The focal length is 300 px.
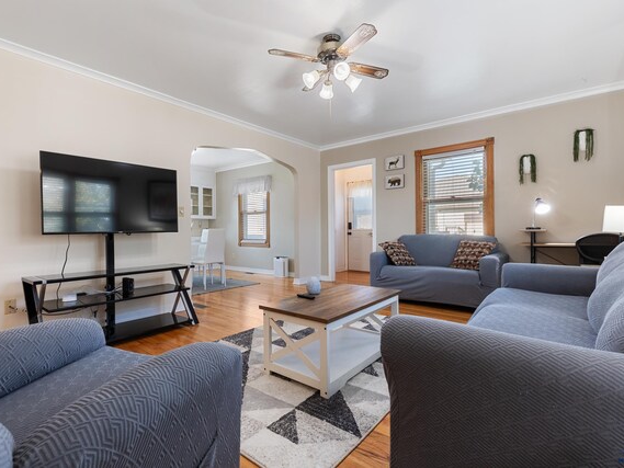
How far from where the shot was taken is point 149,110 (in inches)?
132

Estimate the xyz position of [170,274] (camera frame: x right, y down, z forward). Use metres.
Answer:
(-1.66, 0.48, 3.52)

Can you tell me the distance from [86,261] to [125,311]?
2.16 ft

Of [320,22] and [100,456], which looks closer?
[100,456]

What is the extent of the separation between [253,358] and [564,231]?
396 centimetres

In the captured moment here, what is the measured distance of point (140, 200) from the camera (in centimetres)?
302

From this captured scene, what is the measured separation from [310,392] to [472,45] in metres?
3.04

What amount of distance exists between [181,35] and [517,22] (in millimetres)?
2624

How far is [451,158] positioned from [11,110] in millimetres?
5070

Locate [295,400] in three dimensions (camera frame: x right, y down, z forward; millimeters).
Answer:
(-97, 953, 1737)

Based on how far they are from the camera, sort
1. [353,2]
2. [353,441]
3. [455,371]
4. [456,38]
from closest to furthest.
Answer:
[455,371] → [353,441] → [353,2] → [456,38]

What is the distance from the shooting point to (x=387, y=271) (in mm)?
4034

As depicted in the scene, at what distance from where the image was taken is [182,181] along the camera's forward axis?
363 centimetres

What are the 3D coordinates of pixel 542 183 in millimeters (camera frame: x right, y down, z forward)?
(2894, -636, 3929)

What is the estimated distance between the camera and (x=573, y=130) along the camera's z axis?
3751 mm

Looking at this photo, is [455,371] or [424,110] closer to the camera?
[455,371]

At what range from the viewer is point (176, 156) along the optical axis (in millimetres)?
3573

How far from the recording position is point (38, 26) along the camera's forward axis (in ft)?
7.43

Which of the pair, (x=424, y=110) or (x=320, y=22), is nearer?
(x=320, y=22)

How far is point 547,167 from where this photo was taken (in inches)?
153

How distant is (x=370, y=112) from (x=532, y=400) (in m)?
4.02

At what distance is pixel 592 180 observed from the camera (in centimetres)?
365

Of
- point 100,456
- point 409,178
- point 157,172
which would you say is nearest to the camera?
point 100,456
